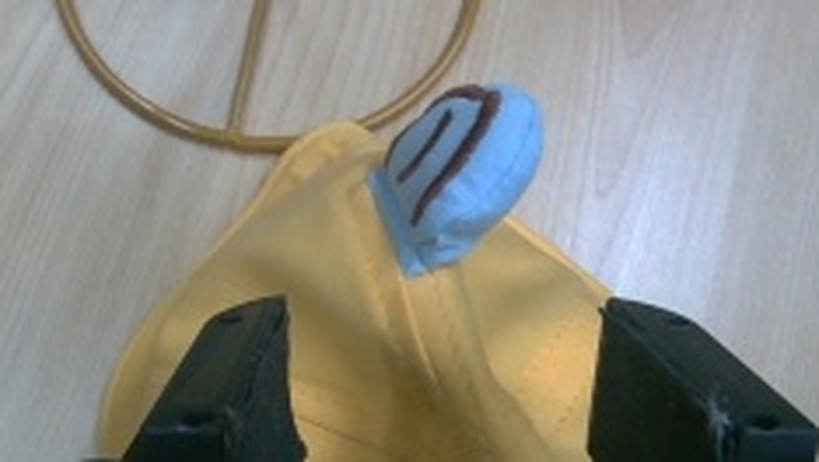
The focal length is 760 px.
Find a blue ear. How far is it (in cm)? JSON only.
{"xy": [449, 183], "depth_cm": 13.4}
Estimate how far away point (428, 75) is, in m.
0.280
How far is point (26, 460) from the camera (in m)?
0.246
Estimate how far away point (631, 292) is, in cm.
27.1
